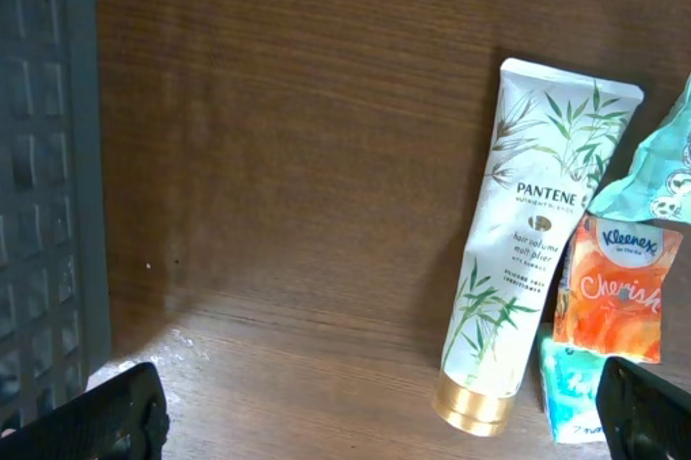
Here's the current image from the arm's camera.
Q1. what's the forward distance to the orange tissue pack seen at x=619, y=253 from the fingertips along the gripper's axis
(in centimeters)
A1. Roughly 13.8 centimeters.

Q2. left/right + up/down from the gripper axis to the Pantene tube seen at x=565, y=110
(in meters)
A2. Aligning the claw with the Pantene tube seen at x=565, y=110 in the gripper frame takes 0.097 meters right and 0.026 meters up.

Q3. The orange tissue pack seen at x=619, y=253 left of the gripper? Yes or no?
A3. no

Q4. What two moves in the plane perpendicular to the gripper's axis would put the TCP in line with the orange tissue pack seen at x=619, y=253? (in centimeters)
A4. To line the gripper up with the orange tissue pack seen at x=619, y=253 in its own frame, it should move 12.9 centimeters right and 4.5 centimeters down.

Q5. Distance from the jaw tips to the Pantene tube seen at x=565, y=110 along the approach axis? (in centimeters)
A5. 16.8 centimeters more.

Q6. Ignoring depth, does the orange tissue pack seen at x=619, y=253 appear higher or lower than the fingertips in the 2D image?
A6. In the 2D image, the orange tissue pack seen at x=619, y=253 appears higher than the fingertips.

